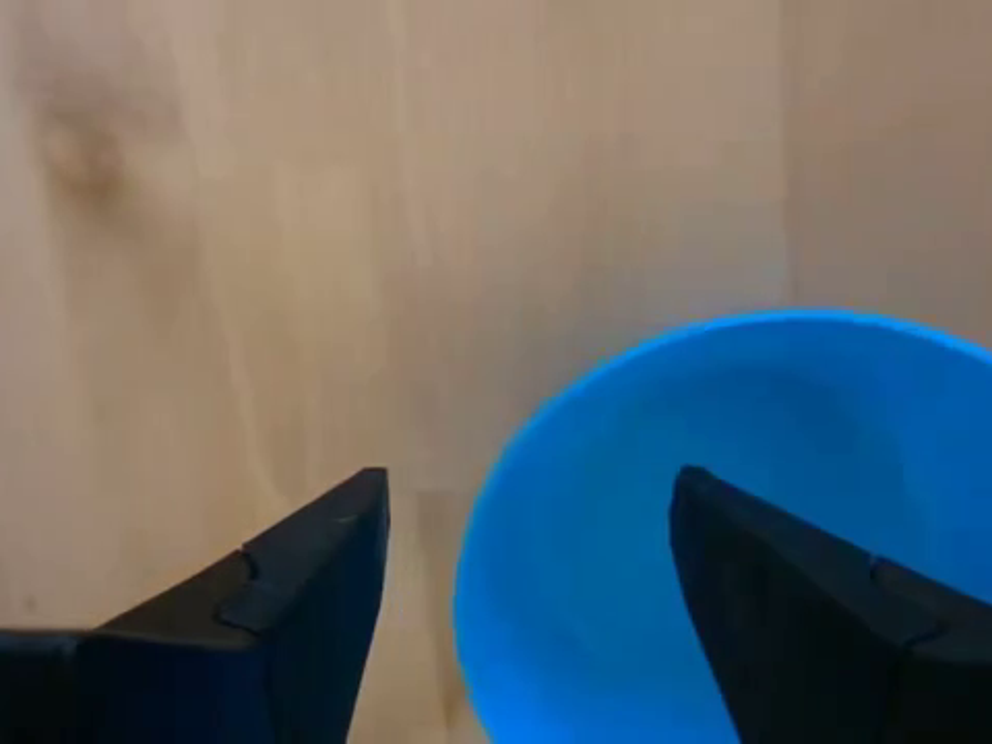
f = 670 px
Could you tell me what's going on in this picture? The camera looks down at a light wooden surface with a blue bowl on it, partly cut off by the edge of the view. Two dark gripper fingers reach in from the bottom, one of them over the bowl. The image is a bit blurry.
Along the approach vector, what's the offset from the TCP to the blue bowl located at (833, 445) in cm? 4.0 centimetres
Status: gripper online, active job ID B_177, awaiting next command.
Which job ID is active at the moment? The active job ID is B_177.
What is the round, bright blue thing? It looks like a blue bowl.
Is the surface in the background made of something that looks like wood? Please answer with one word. Yes
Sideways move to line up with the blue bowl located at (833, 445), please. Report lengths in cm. right: 7.8 centimetres
